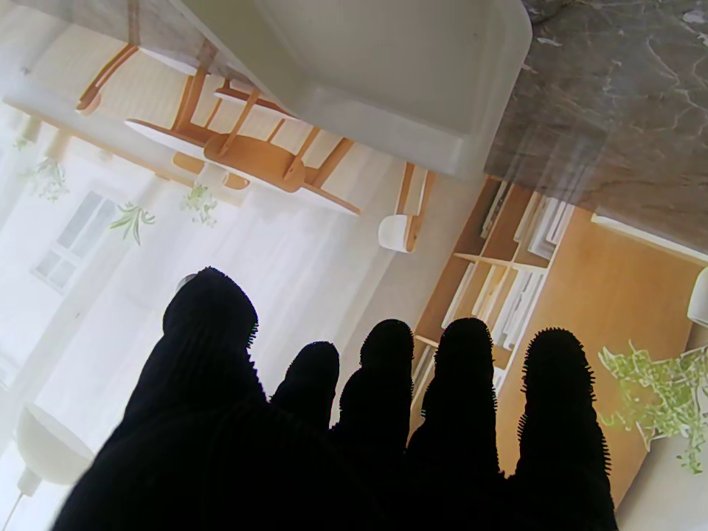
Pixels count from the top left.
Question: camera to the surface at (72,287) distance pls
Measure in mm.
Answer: 585 millimetres

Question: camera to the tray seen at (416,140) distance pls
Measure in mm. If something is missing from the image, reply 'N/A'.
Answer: 412 millimetres

